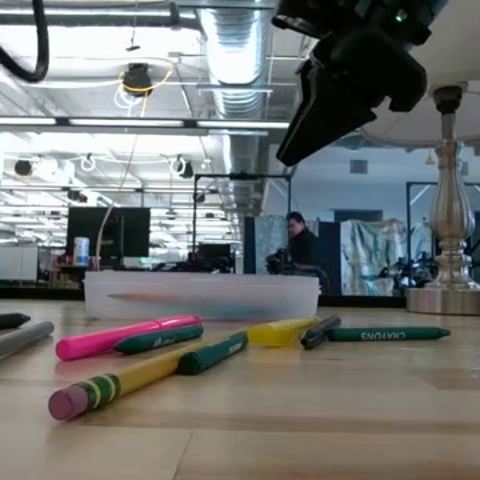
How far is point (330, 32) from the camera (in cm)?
34.1
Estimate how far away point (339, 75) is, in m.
0.32
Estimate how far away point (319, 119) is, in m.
0.34
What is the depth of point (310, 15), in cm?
32.3
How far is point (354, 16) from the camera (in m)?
0.32
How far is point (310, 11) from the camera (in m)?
0.32
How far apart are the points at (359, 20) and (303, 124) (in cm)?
8.4
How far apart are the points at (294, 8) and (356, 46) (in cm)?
8.2
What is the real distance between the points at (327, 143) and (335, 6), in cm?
9.8
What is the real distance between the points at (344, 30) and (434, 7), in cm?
7.2
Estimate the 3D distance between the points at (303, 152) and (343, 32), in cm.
9.3
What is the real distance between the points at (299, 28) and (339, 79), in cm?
7.4
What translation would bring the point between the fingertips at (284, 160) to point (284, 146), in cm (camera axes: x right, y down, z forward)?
0.1, -1.4, 0.7
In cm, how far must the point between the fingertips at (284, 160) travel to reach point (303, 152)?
2.4
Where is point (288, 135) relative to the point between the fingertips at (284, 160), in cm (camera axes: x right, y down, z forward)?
0.4, -2.3, 0.6
